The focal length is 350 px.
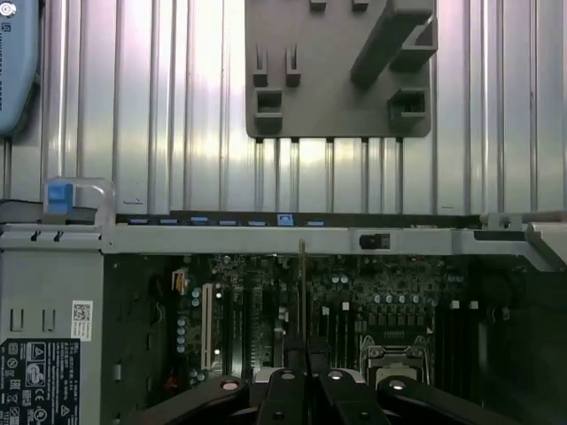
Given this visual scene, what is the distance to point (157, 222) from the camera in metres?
0.376

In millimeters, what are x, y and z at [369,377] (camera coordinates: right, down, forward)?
(92, 168, 365)

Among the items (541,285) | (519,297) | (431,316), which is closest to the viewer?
(541,285)

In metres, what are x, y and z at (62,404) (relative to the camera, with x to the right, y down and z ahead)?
(-0.139, 0.118, 0.220)

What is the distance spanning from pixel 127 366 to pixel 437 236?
242 millimetres

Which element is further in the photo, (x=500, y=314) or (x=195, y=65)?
(x=195, y=65)

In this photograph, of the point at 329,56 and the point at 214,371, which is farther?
the point at 329,56

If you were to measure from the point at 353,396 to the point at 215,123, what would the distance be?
1.131ft

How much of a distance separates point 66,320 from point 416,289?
322 millimetres

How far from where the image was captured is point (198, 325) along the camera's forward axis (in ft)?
1.201

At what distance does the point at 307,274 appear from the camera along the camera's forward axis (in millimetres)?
373

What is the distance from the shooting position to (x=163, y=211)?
38.7 cm

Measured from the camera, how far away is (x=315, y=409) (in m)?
0.115

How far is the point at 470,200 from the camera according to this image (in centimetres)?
39.8

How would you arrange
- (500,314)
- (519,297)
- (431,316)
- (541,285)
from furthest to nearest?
(431,316)
(500,314)
(519,297)
(541,285)

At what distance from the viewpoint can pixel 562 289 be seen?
26.3 centimetres

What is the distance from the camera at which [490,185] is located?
0.400 metres

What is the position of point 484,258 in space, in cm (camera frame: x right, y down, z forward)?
(21.0, 4.3, 36.2)

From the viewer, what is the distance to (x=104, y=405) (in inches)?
8.93

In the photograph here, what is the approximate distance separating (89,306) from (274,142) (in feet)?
0.820

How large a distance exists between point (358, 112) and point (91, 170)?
30.4 centimetres

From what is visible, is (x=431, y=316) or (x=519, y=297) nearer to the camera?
(x=519, y=297)

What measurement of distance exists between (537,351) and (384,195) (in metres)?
0.199
